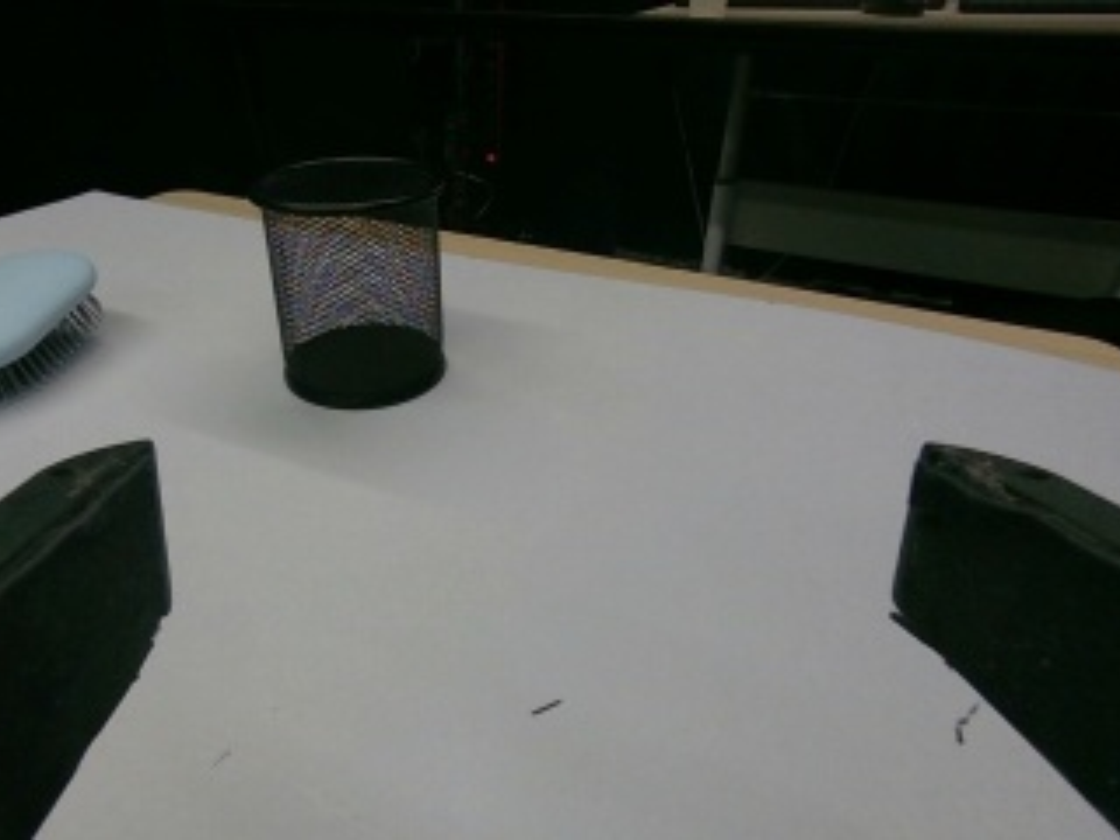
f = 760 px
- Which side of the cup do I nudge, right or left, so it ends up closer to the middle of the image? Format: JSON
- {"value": "left"}
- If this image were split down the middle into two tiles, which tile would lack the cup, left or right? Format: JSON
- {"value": "right"}
